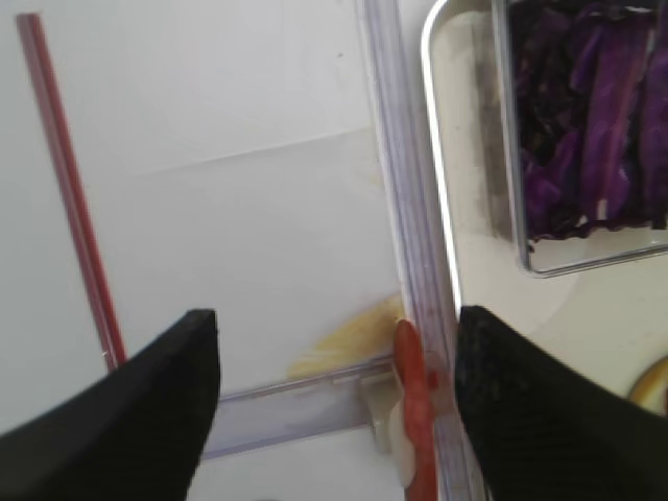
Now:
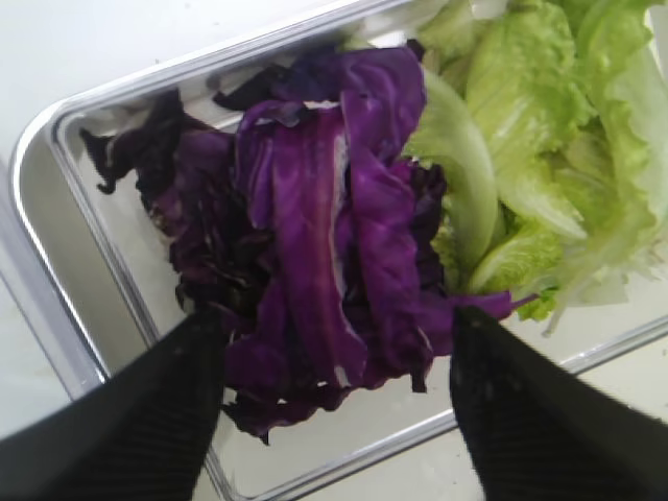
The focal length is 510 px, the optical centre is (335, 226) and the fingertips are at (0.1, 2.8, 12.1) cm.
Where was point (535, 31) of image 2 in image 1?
out of view
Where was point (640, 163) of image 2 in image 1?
out of view
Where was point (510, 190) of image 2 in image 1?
out of view
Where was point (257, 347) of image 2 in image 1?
[541, 181]
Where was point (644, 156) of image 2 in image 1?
out of view
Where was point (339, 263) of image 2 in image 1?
[628, 121]
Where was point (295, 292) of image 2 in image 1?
[592, 136]
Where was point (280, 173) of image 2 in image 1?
[605, 50]
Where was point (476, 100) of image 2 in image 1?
out of view
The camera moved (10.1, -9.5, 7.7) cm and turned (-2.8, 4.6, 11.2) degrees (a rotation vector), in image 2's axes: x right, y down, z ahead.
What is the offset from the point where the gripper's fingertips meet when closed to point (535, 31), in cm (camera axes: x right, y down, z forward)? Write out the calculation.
In image 1: out of view, so can't triangulate
Depth ≈ 14.6 cm
Right of the camera = (x - centre x) * depth / focal length = (535 - 335) * 14.6 / 510 = 5.7 cm
Down from the camera = (y - centre y) * depth / focal length = (31 - 226) * 14.6 / 510 = -5.6 cm
From the fingertips = (right, down, depth) - fingertips = (5.7, -5.6, 14.6) - (0.1, 2.8, 12.1) = (5.6, -8.4, 2.5) cm
Would the fingertips close on that exact spot? no
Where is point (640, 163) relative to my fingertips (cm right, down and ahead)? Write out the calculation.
In image 1: out of view, so can't triangulate
Depth ≈ 16.0 cm
Right of the camera = (x - centre x) * depth / focal length = (640 - 335) * 16.0 / 510 = 9.6 cm
Down from the camera = (y - centre y) * depth / focal length = (163 - 226) * 16.0 / 510 = -2.0 cm
From the fingertips = (right, down, depth) - fingertips = (9.6, -2.0, 16.0) - (0.1, 2.8, 12.1) = (9.5, -4.8, 3.9) cm
Would the fingertips close on that exact spot? no
